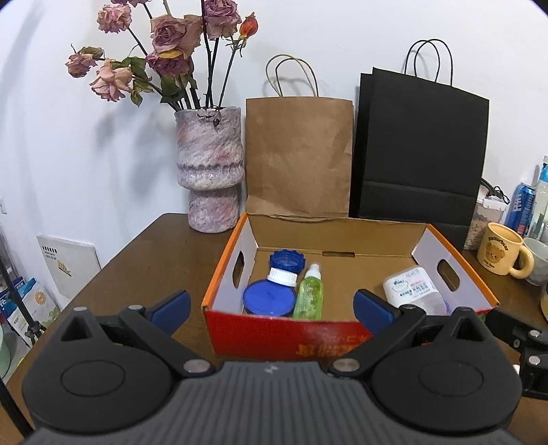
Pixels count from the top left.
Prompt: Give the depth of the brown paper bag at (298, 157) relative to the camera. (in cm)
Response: 46.2 cm

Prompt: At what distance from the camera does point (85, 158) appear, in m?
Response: 0.588 m

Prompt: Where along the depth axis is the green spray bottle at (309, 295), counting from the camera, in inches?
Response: 11.8 in

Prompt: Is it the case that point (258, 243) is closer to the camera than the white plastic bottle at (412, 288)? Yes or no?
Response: no

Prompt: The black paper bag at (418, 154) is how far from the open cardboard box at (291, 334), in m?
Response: 0.368 m

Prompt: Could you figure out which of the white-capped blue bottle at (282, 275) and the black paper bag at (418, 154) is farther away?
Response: the black paper bag

